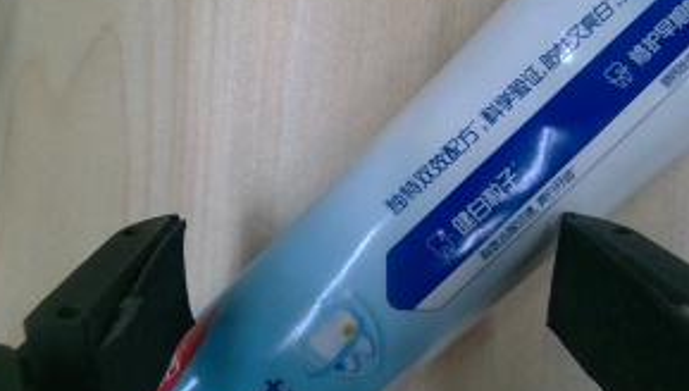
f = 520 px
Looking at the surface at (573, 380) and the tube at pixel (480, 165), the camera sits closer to the tube at pixel (480, 165).
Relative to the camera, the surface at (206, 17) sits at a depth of 13 centimetres.
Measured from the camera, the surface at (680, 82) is 10 centimetres away.
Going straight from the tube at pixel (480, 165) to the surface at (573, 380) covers 6 centimetres.
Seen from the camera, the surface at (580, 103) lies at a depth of 10 centimetres.
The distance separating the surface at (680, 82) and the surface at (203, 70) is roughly 10 centimetres.
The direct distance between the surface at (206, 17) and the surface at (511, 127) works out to 8 centimetres.
